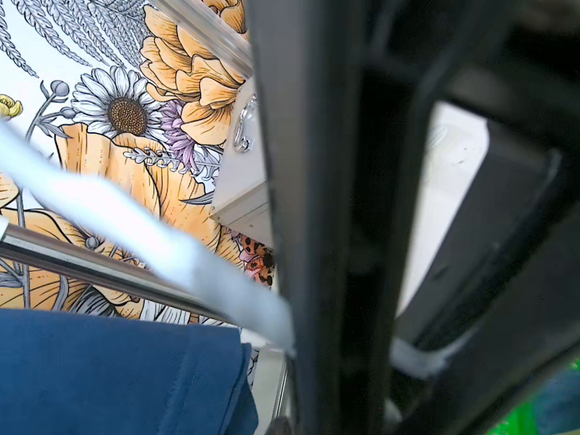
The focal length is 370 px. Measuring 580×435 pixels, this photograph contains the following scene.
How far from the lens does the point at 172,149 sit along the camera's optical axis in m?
0.62

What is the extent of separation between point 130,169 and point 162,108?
0.371 ft

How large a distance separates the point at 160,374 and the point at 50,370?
3.5 centimetres

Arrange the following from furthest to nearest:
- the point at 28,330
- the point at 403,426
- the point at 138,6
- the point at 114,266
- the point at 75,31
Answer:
the point at 138,6 > the point at 75,31 > the point at 114,266 > the point at 28,330 > the point at 403,426

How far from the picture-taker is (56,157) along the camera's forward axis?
51.6cm

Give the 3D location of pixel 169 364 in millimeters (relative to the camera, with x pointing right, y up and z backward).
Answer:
(-47, -55, -155)

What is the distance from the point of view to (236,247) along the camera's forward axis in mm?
655

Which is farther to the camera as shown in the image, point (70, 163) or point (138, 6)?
point (138, 6)

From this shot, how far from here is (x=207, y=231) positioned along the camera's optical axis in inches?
24.62

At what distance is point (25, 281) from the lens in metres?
0.47

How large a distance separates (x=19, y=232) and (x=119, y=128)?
32.6cm

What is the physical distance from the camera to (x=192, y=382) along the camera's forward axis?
0.514ft

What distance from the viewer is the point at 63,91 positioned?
540mm

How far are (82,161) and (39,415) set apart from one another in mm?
462

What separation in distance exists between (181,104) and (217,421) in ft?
1.86

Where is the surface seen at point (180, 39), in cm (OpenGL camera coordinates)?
(-17.9, 28.2, -67.3)

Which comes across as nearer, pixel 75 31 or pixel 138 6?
pixel 75 31

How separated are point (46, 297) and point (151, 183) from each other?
0.624 feet

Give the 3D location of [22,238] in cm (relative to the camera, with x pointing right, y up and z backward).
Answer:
(-17.8, -1.4, -28.0)

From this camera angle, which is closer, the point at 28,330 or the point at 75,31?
the point at 28,330

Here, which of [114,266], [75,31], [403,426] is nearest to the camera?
[403,426]

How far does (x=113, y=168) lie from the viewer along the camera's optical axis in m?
0.56

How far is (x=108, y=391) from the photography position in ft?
0.47
